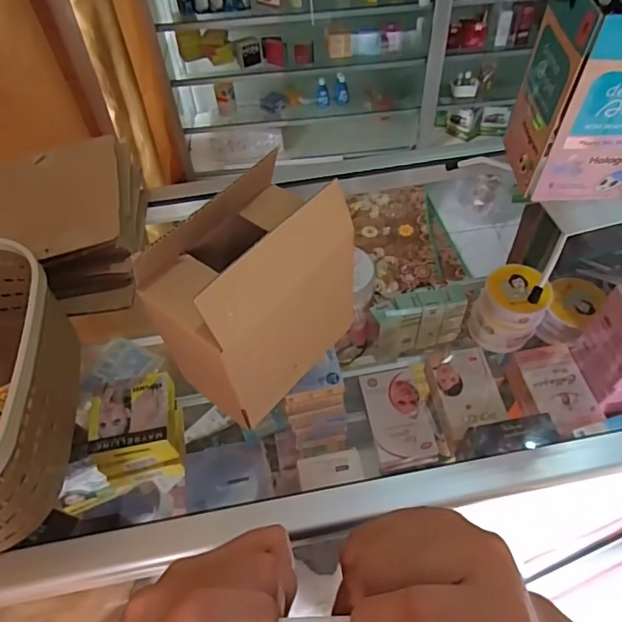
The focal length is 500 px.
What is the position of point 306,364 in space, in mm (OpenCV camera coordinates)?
(-3, 44, 409)

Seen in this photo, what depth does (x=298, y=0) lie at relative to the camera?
158.0 centimetres

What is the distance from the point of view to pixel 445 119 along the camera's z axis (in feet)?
6.561

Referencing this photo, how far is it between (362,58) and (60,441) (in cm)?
175.8

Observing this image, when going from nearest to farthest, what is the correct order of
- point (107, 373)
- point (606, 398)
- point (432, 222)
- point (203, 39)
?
point (606, 398) < point (107, 373) < point (203, 39) < point (432, 222)

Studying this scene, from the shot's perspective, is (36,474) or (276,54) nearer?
(36,474)

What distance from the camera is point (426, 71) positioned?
67.24 inches

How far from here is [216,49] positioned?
5.570 feet

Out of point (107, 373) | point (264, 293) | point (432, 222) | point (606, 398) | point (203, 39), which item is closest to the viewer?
point (264, 293)

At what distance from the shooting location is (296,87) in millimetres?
1816

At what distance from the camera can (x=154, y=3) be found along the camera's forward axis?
175.1cm

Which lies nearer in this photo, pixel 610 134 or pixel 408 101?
pixel 610 134

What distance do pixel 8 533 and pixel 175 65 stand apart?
6.235ft

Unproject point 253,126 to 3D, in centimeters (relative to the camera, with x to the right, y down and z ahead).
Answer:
(-21.7, -69.8, 191.1)

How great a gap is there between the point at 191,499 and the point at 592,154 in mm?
453

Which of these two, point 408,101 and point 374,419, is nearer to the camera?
point 374,419

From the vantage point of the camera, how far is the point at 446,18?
157.9 cm

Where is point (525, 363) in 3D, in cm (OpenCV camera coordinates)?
(26.4, 6.5, 61.4)

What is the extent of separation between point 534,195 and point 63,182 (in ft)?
1.420

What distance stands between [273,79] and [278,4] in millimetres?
242

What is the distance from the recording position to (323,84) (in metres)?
1.822

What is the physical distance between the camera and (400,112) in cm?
209.7

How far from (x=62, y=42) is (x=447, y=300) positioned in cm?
72.6
